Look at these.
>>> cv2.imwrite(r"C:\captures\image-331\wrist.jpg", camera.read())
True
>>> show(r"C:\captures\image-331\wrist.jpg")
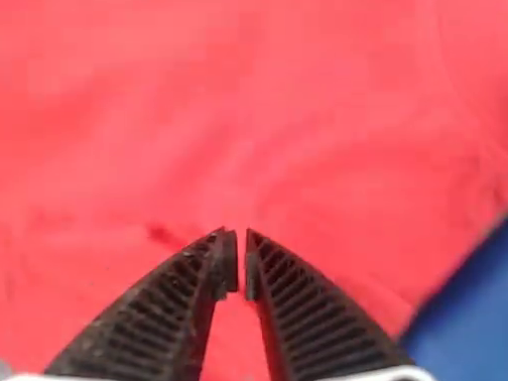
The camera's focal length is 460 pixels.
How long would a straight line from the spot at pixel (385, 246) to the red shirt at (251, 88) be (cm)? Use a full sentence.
The actual distance between the spot at pixel (385, 246) and the red shirt at (251, 88) is close to 7.4 centimeters.
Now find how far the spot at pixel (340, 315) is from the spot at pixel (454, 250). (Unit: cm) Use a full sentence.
The segment joining the spot at pixel (454, 250) and the spot at pixel (340, 315) has a length of 9.0 centimeters.
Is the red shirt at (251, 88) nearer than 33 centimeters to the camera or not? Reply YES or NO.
YES
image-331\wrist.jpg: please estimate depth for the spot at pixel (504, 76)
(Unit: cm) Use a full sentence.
The spot at pixel (504, 76) has a depth from the camera of 16.1 centimeters.
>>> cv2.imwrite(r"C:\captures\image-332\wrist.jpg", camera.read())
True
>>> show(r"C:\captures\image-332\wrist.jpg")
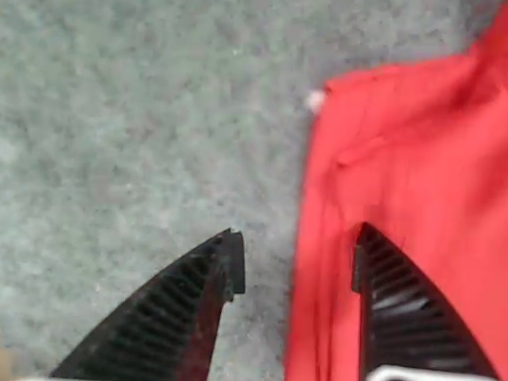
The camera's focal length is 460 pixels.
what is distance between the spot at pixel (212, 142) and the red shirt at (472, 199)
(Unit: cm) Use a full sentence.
The distance of the spot at pixel (212, 142) from the red shirt at (472, 199) is about 6.8 centimeters.
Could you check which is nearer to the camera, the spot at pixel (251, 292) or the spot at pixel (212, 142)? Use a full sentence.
Checking the spot at pixel (251, 292) against the spot at pixel (212, 142), the one with less depth is the spot at pixel (212, 142).
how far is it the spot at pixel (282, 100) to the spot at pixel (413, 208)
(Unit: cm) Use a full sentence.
The distance separating the spot at pixel (282, 100) and the spot at pixel (413, 208) is roughly 4.4 centimeters.
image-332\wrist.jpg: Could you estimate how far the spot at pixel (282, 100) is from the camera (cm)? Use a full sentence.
The spot at pixel (282, 100) lies at roughly 11.2 centimeters from the camera.
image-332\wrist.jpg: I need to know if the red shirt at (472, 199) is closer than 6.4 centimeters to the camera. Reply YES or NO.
NO
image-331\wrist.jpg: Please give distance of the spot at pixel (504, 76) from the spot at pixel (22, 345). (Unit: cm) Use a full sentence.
The distance of the spot at pixel (504, 76) from the spot at pixel (22, 345) is about 19.5 centimeters.
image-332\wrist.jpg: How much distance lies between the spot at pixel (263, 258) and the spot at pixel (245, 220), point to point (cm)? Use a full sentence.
The estimated distance from the spot at pixel (245, 220) to the spot at pixel (263, 258) is 1.4 centimeters.
